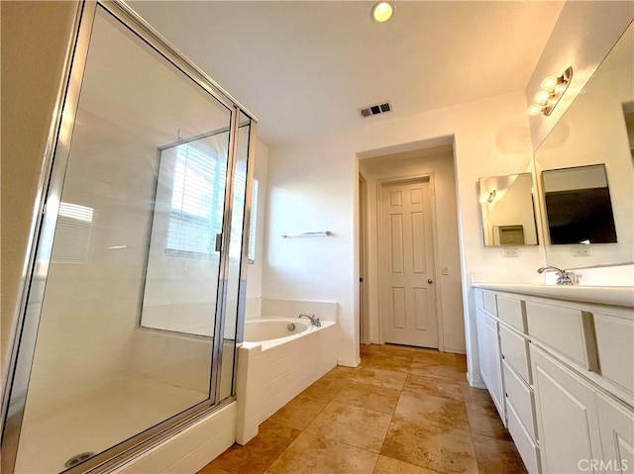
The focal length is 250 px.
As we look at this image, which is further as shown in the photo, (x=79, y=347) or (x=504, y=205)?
(x=504, y=205)

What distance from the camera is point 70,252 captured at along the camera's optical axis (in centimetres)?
156

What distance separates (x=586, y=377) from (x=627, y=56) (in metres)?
1.47

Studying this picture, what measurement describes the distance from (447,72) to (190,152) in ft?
7.31

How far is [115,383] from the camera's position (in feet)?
5.39

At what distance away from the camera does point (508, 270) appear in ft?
7.02

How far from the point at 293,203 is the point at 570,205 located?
242cm

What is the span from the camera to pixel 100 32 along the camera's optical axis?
42.9 inches

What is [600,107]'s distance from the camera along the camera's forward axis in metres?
1.31

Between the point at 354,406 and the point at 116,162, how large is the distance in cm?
240

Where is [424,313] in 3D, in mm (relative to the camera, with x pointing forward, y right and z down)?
(3375, 1426, 1012)

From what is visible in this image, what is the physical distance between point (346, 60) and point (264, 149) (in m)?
1.60

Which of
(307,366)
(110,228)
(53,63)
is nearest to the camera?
(53,63)

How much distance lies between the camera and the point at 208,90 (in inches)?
62.2

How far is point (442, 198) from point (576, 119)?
73.8 inches

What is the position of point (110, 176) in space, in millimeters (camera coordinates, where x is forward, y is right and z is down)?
(1779, -1444, -423)

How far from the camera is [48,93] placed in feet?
2.00

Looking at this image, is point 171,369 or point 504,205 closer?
point 171,369

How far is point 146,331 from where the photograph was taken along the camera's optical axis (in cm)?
182

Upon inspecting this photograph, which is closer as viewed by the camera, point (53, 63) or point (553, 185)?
point (53, 63)

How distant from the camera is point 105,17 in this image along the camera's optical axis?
1.10m

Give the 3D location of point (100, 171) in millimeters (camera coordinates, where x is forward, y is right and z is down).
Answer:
(1725, -1467, -443)

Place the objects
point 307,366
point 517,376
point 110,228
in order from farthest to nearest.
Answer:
point 307,366
point 110,228
point 517,376
